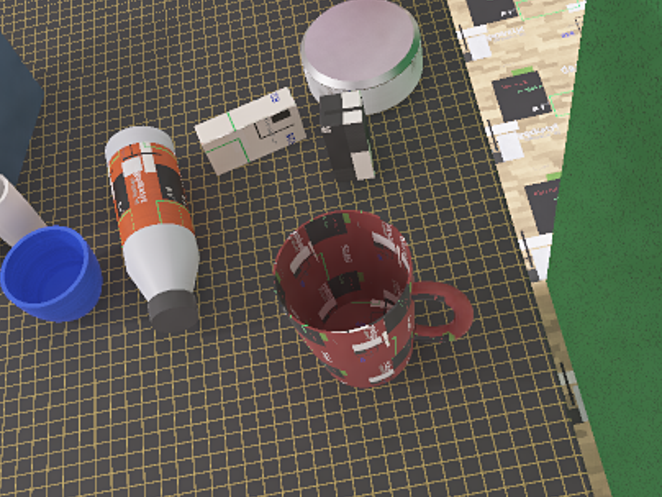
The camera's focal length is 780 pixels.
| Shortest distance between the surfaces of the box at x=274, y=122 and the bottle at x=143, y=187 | 0.020 m |
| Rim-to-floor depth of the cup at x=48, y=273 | 0.036 m |
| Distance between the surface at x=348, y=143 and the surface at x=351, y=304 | 0.103 m |
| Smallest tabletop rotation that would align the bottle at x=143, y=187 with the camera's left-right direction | 74° |
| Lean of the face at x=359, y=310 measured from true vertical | 89° |
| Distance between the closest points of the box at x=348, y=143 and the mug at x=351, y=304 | 0.088 m |
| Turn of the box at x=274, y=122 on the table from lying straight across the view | 21° |
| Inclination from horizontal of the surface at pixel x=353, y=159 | 90° |
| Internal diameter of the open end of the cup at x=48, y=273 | 0.054 m |
